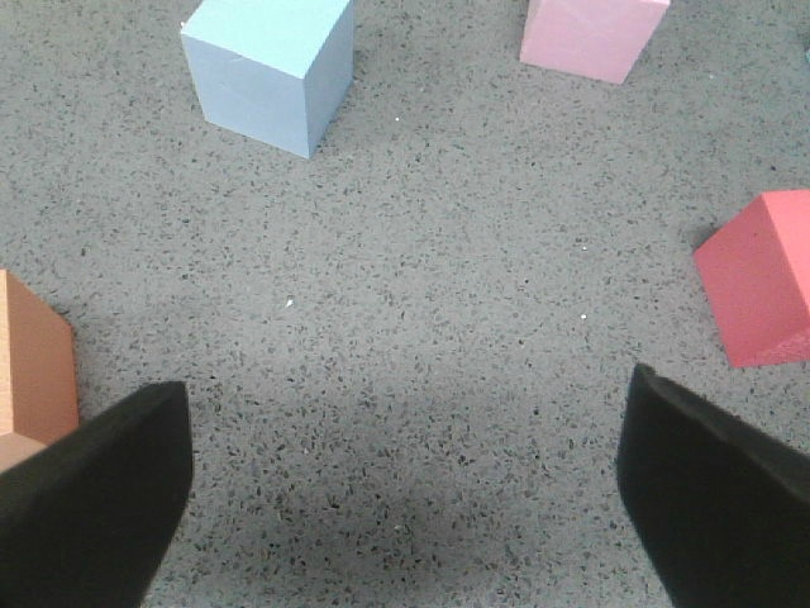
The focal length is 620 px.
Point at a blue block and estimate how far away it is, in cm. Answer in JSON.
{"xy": [271, 63], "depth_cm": 27.4}
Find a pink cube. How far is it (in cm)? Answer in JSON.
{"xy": [754, 262], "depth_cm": 27.8}
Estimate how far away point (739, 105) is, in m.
0.371
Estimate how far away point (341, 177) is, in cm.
32.4
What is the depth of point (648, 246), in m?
0.324
